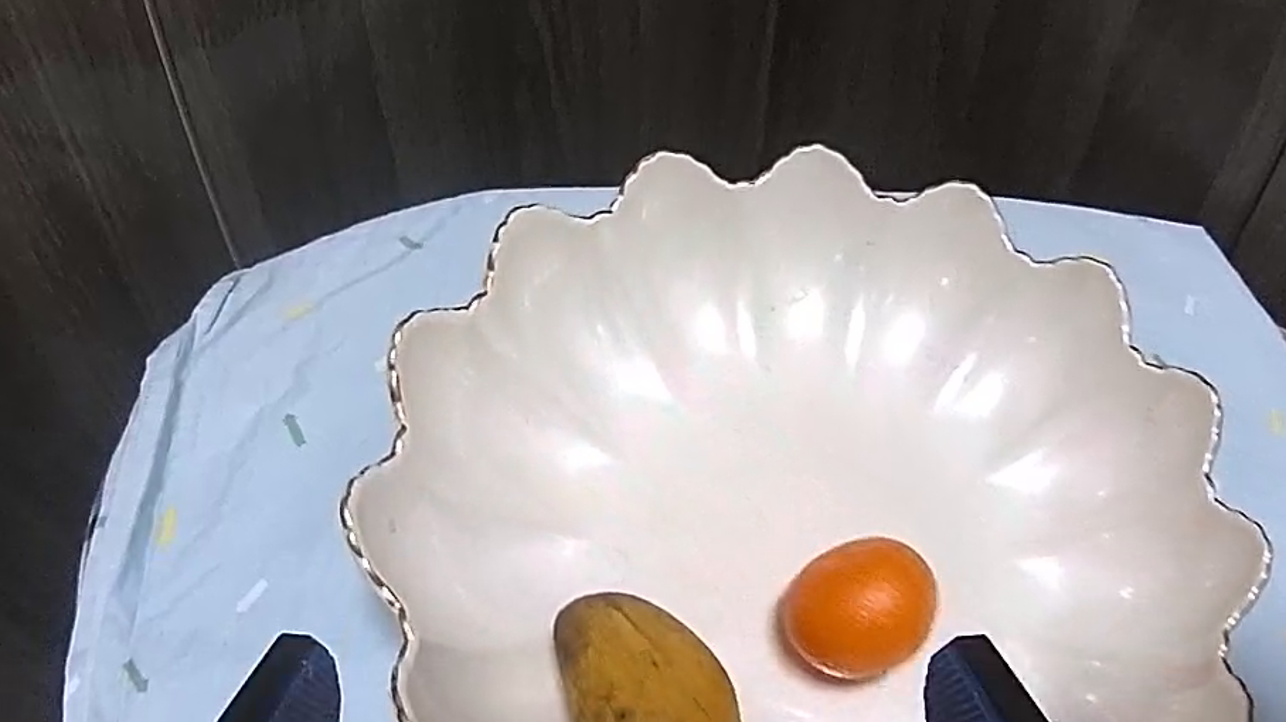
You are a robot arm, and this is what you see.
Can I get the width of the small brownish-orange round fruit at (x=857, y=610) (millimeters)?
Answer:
49 mm, roughly.
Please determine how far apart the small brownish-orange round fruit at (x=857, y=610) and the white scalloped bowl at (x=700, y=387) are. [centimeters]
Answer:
11.6 cm or so.
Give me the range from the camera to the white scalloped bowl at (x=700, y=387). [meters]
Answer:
The depth is 0.329 m.
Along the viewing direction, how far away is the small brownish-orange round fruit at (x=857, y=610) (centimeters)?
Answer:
That's 24.3 cm.
